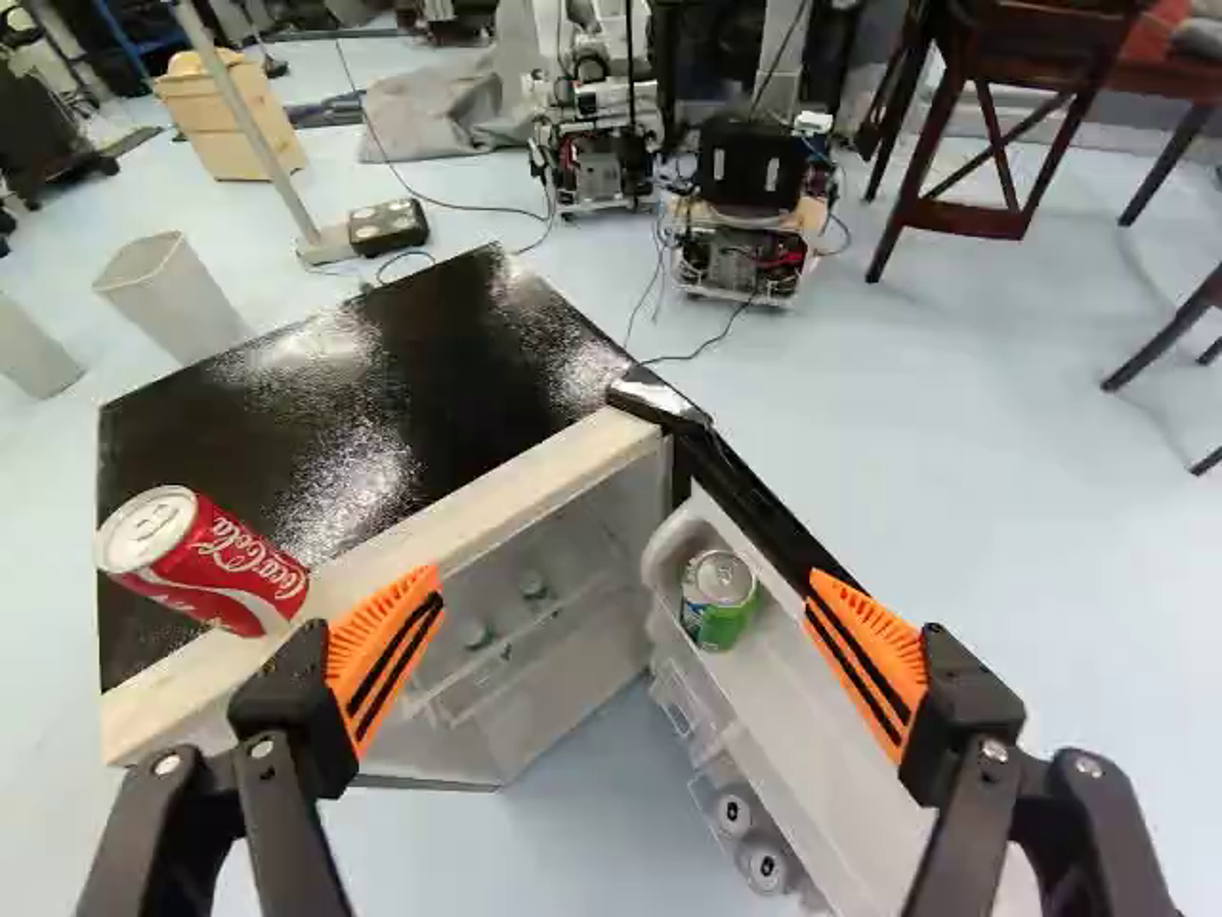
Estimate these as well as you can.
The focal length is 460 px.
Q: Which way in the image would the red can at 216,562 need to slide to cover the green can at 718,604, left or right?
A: Right
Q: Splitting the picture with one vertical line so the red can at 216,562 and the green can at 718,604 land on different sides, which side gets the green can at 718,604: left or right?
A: Right
